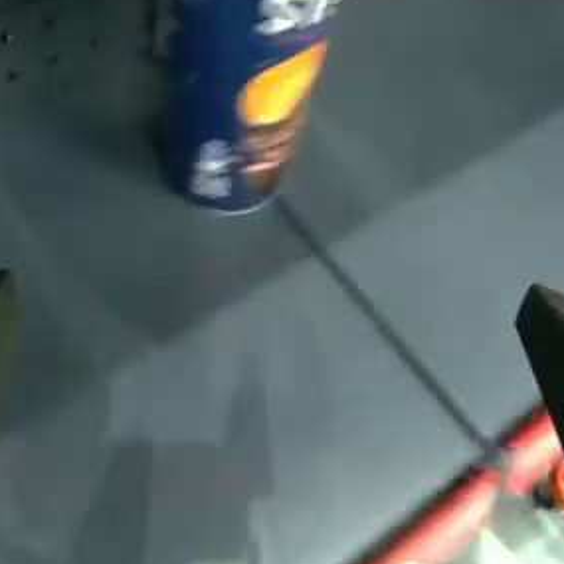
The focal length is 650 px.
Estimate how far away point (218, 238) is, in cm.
31.5
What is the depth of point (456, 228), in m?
0.329
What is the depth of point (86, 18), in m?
0.331
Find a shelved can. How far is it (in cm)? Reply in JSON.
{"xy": [248, 40], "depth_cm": 23.9}
